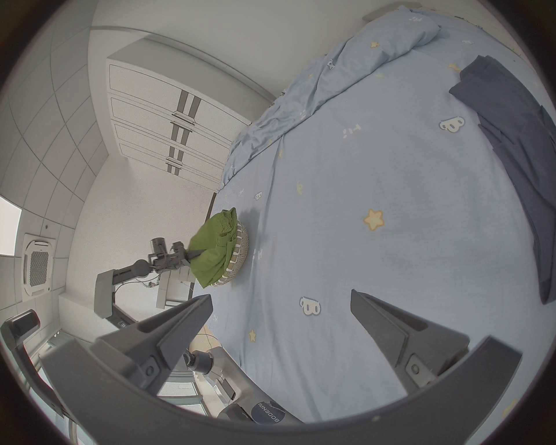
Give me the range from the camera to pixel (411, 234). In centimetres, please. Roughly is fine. Pixel (411, 234) lies at roughly 17 centimetres from the camera.
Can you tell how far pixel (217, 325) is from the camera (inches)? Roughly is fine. Pixel (217, 325) lies at roughly 21 inches from the camera.
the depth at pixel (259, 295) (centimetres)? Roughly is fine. Measured from the camera, pixel (259, 295) is 39 centimetres away.
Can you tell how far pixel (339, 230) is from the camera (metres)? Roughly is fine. In this image, the depth of pixel (339, 230) is roughly 0.27 metres.
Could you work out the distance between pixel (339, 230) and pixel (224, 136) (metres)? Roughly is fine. In the real scene, pixel (339, 230) and pixel (224, 136) are separated by 1.48 metres, point to point.
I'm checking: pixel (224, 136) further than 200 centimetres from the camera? No.
